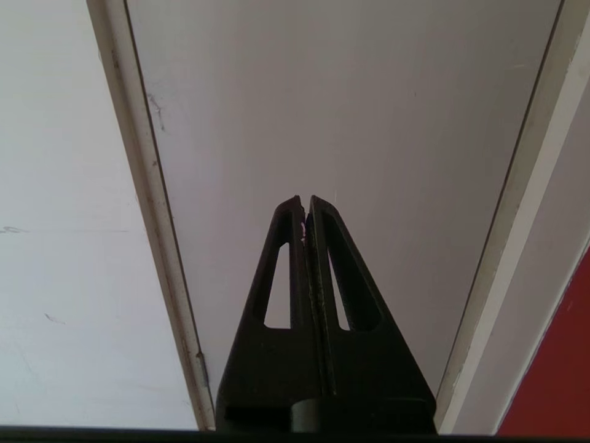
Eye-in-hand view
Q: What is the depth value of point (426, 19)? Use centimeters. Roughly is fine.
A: approx. 49 cm
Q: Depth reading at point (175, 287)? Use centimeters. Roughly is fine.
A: approx. 73 cm
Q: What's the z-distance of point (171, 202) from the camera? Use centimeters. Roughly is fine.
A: approx. 63 cm
